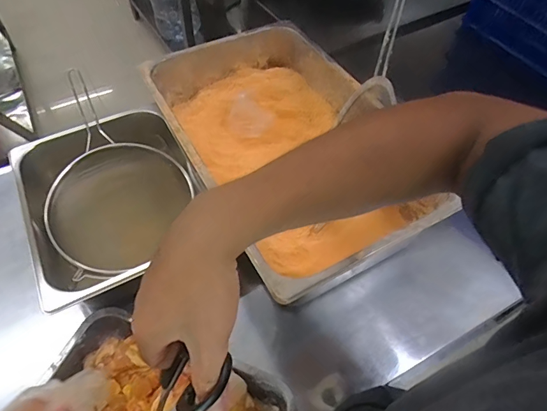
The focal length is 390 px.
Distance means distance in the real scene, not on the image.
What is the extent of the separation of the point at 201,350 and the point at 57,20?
8.653ft

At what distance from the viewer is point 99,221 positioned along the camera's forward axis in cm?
67.1

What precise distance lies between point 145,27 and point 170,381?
8.330 ft

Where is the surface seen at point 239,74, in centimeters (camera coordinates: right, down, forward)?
(-7.0, -26.7, 80.5)

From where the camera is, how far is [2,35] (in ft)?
7.296

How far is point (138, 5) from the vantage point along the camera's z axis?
2.395m

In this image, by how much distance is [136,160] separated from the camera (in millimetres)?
688

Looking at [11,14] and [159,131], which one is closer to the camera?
[159,131]

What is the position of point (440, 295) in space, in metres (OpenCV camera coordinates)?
(0.272, 0.147, 0.638)

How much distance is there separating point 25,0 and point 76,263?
2.328 meters

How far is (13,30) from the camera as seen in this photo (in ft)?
7.413

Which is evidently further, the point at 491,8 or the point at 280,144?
the point at 491,8

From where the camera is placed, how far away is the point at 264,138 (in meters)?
0.772

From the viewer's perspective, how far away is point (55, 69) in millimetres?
2431

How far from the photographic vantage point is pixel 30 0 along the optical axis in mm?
2214

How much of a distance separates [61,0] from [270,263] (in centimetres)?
238.5

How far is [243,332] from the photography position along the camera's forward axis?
2.080 ft

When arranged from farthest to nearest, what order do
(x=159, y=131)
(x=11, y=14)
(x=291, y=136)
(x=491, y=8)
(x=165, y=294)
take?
1. (x=11, y=14)
2. (x=491, y=8)
3. (x=291, y=136)
4. (x=159, y=131)
5. (x=165, y=294)

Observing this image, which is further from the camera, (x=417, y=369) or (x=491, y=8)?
(x=491, y=8)

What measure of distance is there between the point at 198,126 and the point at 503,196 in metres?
0.579

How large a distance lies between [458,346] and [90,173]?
0.659 metres

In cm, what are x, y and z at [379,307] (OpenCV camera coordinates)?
(16.9, 16.4, 62.8)

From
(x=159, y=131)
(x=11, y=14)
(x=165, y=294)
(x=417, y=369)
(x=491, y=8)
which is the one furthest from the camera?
(x=11, y=14)
